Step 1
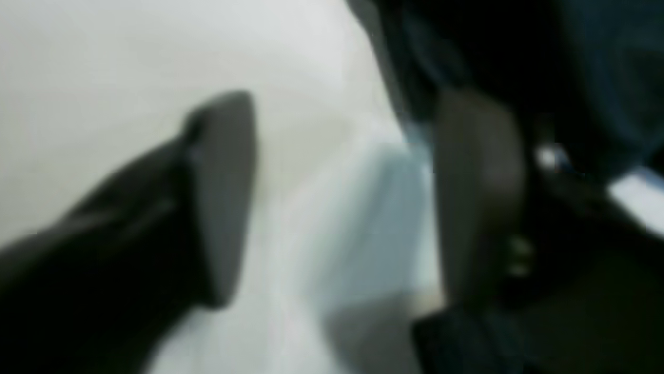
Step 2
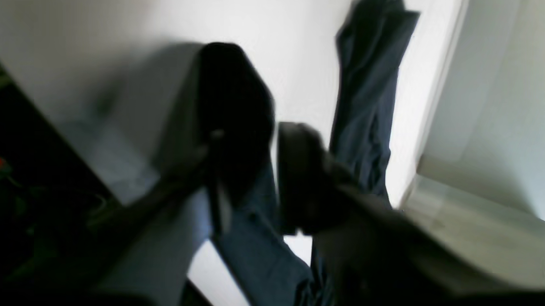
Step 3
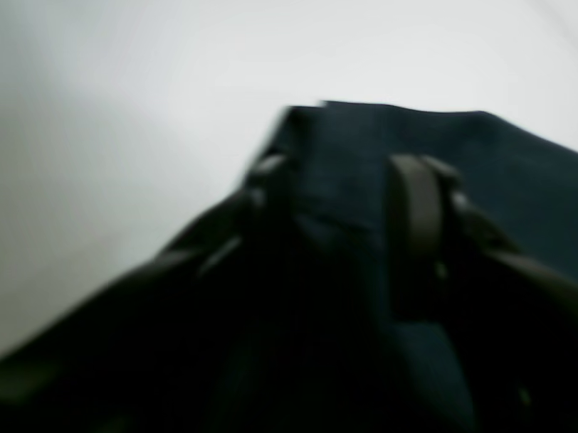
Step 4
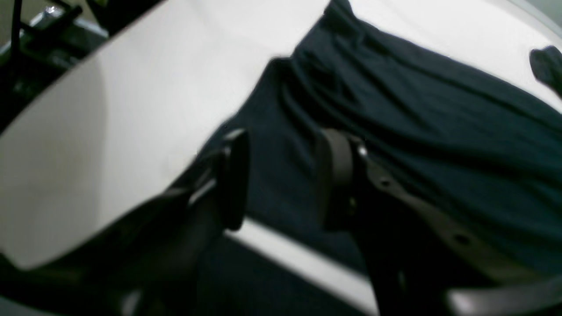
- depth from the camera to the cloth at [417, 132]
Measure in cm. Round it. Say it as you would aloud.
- Twenty-six centimetres.
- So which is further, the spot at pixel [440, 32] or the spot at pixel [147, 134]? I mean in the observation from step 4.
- The spot at pixel [440, 32].
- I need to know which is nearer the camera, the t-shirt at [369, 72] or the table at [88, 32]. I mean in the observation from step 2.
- The table.
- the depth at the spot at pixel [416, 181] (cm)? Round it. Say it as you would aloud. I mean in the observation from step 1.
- Thirteen centimetres.
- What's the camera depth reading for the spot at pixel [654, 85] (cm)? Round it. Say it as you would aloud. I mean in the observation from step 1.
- Twelve centimetres.
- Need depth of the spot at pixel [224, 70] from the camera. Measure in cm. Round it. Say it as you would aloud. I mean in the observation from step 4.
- Twenty-seven centimetres.
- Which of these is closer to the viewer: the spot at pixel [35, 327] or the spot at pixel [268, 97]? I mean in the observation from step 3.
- The spot at pixel [35, 327].
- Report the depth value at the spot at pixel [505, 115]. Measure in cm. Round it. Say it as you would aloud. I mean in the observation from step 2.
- Sixty-eight centimetres.
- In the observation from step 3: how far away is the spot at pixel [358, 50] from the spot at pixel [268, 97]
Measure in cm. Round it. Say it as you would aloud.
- Six centimetres.
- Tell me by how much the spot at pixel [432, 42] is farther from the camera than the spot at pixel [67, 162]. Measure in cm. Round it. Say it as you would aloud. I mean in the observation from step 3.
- Three centimetres.
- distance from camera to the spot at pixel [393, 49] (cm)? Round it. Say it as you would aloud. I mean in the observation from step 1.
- Twelve centimetres.
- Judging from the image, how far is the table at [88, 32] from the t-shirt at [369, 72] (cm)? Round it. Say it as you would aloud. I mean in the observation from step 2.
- Twenty-six centimetres.
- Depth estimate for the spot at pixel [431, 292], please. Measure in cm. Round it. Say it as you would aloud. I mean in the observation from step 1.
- Thirteen centimetres.
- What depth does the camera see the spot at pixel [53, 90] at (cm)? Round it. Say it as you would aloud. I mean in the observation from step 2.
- Eleven centimetres.
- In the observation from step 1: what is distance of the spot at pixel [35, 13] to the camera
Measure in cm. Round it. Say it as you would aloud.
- Eleven centimetres.
